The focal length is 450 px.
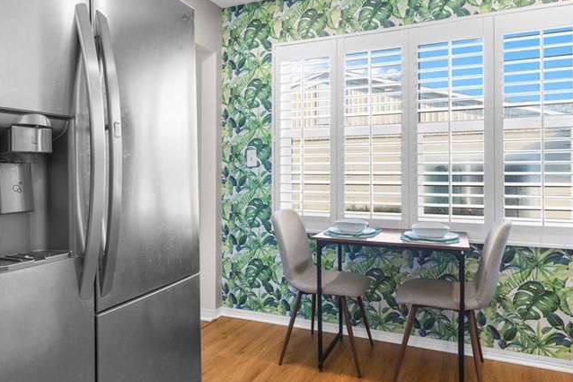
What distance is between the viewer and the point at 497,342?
9.34 ft

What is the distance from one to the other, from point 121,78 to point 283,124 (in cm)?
211

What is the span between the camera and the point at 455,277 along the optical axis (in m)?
2.97

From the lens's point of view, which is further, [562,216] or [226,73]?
[226,73]

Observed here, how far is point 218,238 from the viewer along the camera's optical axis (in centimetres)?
368

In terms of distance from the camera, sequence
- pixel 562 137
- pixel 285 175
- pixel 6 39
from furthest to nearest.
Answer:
1. pixel 285 175
2. pixel 562 137
3. pixel 6 39

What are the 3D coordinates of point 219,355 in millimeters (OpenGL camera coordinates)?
(-440, -1081, -2963)

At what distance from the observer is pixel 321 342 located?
282 cm

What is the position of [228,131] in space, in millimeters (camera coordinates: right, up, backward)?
(-474, 489, -3654)

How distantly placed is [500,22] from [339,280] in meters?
1.92

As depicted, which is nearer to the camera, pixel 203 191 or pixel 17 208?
pixel 17 208

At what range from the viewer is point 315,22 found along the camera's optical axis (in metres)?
3.33

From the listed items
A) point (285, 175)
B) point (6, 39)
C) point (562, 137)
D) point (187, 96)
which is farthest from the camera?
point (285, 175)

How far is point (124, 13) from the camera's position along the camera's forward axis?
1411 millimetres

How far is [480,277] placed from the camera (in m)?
2.47

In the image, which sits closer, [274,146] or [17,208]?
[17,208]

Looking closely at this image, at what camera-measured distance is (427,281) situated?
2788 millimetres

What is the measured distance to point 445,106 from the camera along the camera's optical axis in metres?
2.92

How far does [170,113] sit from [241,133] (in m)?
2.00

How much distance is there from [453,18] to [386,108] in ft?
2.32

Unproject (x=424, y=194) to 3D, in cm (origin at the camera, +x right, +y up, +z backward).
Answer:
(93, -2, -299)

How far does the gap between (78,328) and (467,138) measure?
97.5 inches

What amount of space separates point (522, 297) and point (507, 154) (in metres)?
0.90
